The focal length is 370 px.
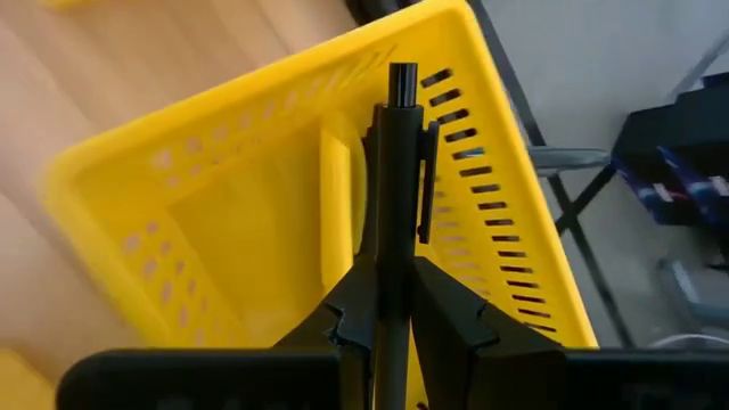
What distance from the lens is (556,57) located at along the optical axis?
4.769 feet

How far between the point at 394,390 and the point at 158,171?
0.09 meters

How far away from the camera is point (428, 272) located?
0.09m

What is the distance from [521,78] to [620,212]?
2.701 ft

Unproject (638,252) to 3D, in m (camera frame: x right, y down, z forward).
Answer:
(1.301, 0.210, 1.736)

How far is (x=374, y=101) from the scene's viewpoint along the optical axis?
5.39 inches

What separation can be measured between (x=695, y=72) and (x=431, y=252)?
259.4cm

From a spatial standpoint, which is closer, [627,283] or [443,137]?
[443,137]

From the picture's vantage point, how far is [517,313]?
14.8 centimetres

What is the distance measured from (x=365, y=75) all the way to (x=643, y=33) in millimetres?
2222

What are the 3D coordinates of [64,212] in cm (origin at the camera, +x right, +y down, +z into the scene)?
(-5.3, 0.1, 6.5)

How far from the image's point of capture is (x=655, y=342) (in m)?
1.80

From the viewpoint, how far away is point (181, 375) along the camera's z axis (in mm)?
35

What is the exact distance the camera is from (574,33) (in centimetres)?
150.4

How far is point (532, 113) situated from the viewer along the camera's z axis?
54.90 inches

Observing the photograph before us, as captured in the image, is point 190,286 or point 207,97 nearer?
point 207,97

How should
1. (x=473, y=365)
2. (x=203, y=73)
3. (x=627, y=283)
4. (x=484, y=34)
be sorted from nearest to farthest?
(x=473, y=365)
(x=203, y=73)
(x=484, y=34)
(x=627, y=283)

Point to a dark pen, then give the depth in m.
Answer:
(400, 160), 0.086 m
